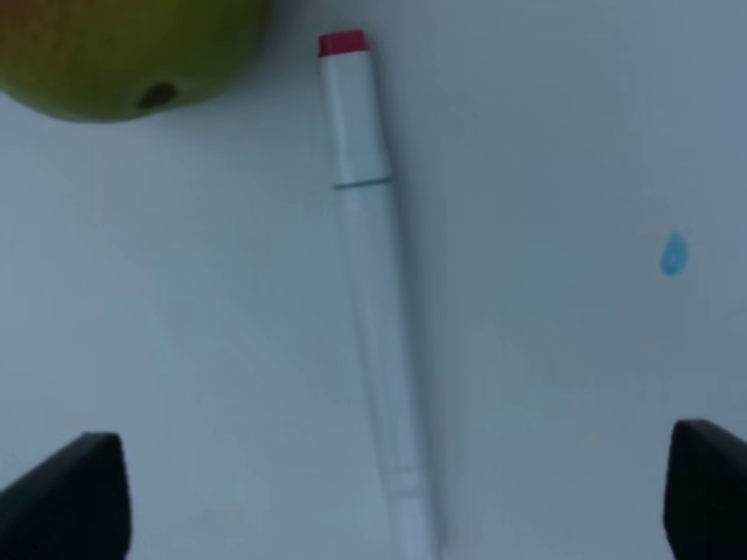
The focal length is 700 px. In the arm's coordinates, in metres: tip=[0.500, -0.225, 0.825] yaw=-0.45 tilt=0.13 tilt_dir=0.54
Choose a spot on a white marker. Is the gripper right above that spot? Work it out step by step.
White marker: at (364, 191)
Spot straight below the gripper: (364, 304)
Gap right in the picture ≈ 0.000 m
Gap up in the picture ≈ 0.034 m
Picture right, in the arm's axes = (cos(yaw), sin(yaw)) = (cos(-0.45), sin(-0.45)) = (0.900, -0.435)
Picture up, in the arm's axes = (-sin(yaw), cos(yaw)) = (0.435, 0.900)
Move = gap right × picture right + gap up × picture up = 0.000 × (0.900, -0.435) + 0.034 × (0.435, 0.900) = (0.015, 0.031) m
New position = tip + move = (0.500, -0.225) + (0.015, 0.031) = (0.515, -0.194) m
Distance to move = √(0.015² + 0.031²) = 0.034 m
Lined up (within 0.02 m)? 0.034 ≥ 0.02, so no
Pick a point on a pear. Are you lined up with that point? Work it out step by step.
Pear: at (89, 61)
Spot straight below the gripper: (364, 304)
Gap right in the picture ≈ -0.055 m
Gap up in the picture ≈ 0.067 m
Picture right, in the arm's axes = (cos(yaw), sin(yaw)) = (cos(-0.45), sin(-0.45)) = (0.900, -0.435)
Picture up, in the arm's axes = (-sin(yaw), cos(yaw)) = (0.435, 0.900)
Move = gap right × picture right + gap up × picture up = -0.055 × (0.900, -0.435) + 0.067 × (0.435, 0.900) = (-0.020, 0.084) m
New position = tip + move = (0.500, -0.225) + (-0.020, 0.084) = (0.480, -0.141) m
Distance to move = √((-0.020)² + 0.084²) = 0.086 m
Lined up (within 0.02 m)? 0.086 ≥ 0.02, so no
